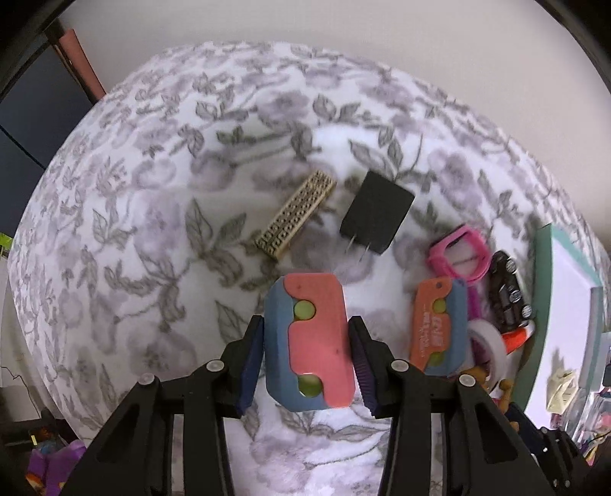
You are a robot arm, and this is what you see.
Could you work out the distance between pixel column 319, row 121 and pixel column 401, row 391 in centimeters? 24.2
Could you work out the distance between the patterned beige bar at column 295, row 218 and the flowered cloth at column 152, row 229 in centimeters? 13.5
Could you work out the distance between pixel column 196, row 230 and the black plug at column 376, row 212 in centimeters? 14.3
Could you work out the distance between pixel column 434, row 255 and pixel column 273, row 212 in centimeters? 13.1
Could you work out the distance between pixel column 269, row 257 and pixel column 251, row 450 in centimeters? 15.6
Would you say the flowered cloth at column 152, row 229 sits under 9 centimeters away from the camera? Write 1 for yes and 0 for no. 0
